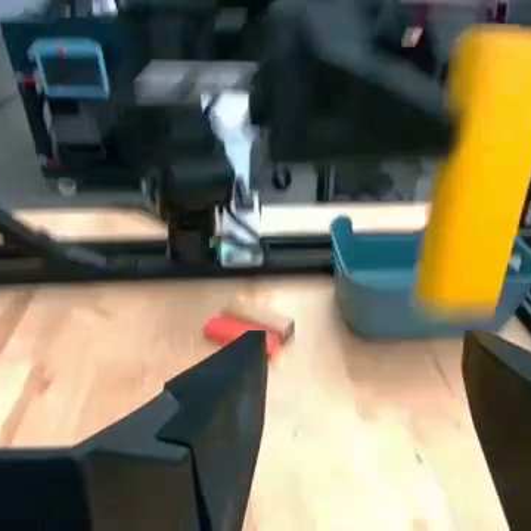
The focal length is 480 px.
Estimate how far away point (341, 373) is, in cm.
45.3
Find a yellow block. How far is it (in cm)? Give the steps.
Location: (508, 61)
Edges: (447, 159), (529, 181)
Size in the image = √((529 - 447)² + (181 - 159)²) = 85 px
Actual size ≈ 2.1 cm
Depth = focal length · actual size / size in the image = 480 · 2.1 / 85 = 11.9 cm
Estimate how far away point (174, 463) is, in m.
0.05
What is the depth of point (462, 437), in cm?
39.8
